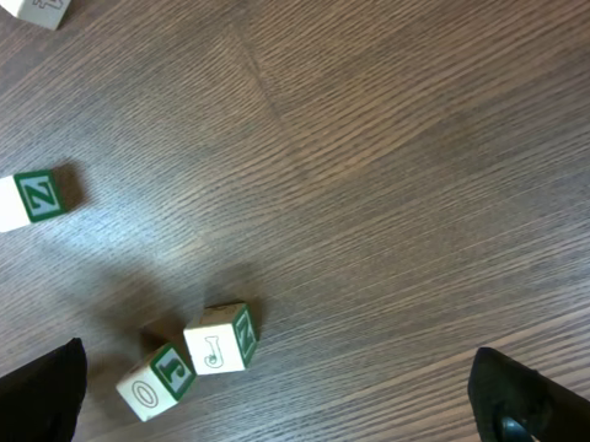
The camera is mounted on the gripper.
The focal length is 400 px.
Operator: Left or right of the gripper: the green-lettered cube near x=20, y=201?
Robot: left
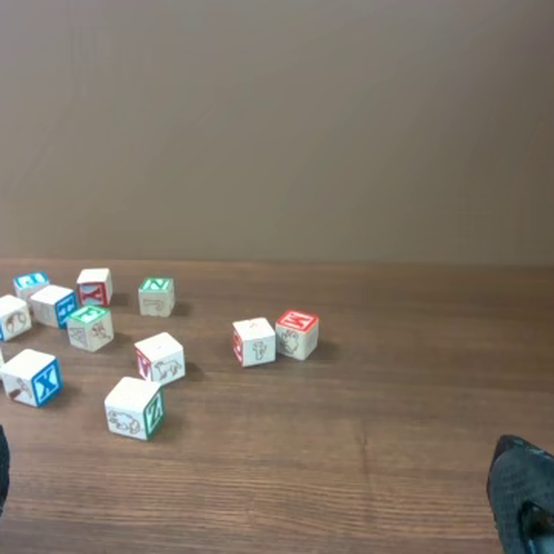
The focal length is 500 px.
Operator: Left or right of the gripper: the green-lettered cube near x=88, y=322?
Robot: left
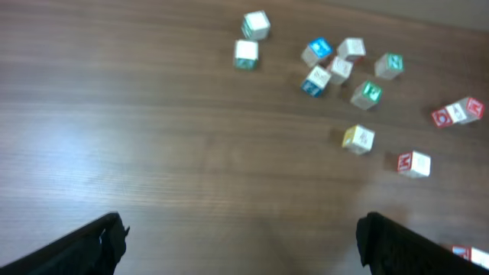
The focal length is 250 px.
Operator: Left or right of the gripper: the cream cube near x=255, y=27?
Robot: right
